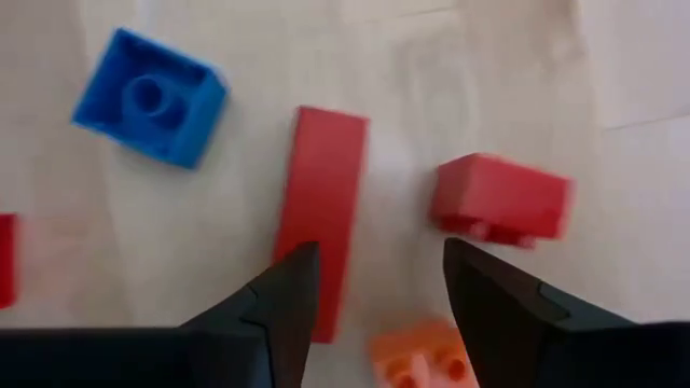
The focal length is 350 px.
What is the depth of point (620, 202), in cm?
13.5
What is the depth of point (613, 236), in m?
0.134
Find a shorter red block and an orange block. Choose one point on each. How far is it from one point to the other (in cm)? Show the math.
Shorter red block: at (8, 219), depth ≈ 11.4 cm
Orange block: at (421, 360), depth ≈ 10.8 cm
Difference in the image plane ≈ 14.2 cm
Depth difference = 11.4 − 10.8 = 0.6 cm
Distance = √(difference in the image plane² + depth difference²) = √(14.2² + 0.6²) = 14.2 cm
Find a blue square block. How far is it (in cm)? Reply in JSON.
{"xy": [154, 95], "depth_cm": 10.7}
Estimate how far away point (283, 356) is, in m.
0.070
